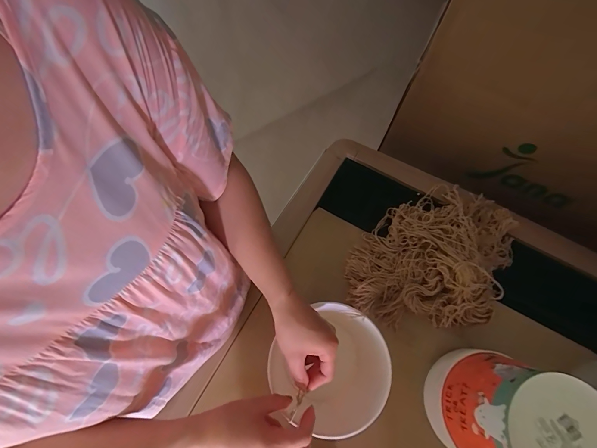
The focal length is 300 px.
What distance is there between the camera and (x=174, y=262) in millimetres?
279

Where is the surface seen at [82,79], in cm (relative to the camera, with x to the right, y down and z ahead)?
(-13.4, -9.0, 18.9)

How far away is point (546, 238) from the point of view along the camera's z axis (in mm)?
600

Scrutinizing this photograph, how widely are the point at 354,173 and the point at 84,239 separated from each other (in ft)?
1.822

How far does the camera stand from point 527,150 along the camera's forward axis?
0.609 meters

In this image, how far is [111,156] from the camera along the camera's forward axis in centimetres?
21.5

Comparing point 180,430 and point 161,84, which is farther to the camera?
point 180,430

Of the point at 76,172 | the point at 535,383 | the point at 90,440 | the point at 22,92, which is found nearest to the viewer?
the point at 22,92

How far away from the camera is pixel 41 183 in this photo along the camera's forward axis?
0.187 meters

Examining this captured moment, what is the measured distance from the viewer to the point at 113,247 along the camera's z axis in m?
0.235

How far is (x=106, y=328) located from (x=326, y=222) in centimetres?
43.6

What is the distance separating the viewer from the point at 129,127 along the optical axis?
0.733 ft

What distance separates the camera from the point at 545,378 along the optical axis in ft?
1.159

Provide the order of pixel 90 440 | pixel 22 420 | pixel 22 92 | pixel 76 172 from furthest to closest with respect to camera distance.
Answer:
pixel 90 440 > pixel 22 420 > pixel 76 172 > pixel 22 92

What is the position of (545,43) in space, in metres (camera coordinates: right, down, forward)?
(0.355, -0.260, 0.438)

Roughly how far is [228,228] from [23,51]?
9.97 inches

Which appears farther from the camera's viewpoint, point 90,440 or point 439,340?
point 439,340

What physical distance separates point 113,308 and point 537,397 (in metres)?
0.457

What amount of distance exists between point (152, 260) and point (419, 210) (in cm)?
49.5

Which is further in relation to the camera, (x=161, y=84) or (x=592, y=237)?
(x=592, y=237)

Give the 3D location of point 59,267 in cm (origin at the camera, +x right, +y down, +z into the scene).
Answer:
(-16.4, 3.0, 20.9)

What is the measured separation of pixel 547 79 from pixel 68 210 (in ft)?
2.146

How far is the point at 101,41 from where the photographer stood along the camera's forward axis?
18.9 centimetres
